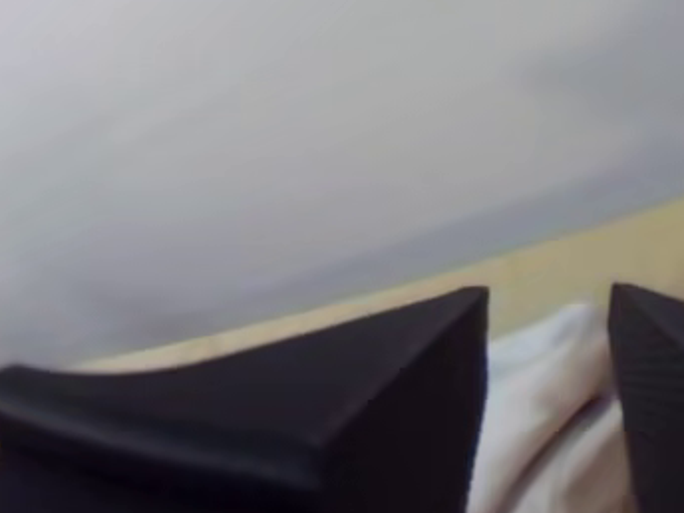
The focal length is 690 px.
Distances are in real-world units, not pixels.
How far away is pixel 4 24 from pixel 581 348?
384 mm

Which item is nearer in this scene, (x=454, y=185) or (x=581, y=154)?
(x=581, y=154)

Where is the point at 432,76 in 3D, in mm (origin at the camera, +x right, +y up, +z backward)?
(45, 92, -341)

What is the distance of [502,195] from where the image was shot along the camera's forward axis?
1.278 ft

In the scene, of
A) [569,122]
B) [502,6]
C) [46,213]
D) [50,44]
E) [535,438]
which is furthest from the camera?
[46,213]

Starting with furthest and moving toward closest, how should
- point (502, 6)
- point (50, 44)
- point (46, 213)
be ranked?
point (46, 213) → point (50, 44) → point (502, 6)

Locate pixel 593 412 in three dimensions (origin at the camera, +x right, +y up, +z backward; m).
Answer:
(0.084, -0.057, -0.224)

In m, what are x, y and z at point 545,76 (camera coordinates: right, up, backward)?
(0.101, 0.090, -0.324)

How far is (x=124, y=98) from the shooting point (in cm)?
40.7

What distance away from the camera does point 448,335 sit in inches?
2.96

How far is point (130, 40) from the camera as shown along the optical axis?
0.371m

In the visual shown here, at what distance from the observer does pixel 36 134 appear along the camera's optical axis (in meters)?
0.457

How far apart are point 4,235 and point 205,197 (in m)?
0.252

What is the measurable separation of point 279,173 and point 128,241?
167 millimetres

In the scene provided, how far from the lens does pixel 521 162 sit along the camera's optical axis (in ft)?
1.207

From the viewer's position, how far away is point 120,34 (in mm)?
369

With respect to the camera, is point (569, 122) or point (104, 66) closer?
point (569, 122)

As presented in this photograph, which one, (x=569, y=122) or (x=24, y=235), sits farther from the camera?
(x=24, y=235)

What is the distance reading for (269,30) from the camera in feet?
1.126

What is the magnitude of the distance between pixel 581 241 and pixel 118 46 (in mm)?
280

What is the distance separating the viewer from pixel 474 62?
0.328 metres

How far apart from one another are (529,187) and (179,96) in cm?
21.4

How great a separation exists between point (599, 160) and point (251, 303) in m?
0.290
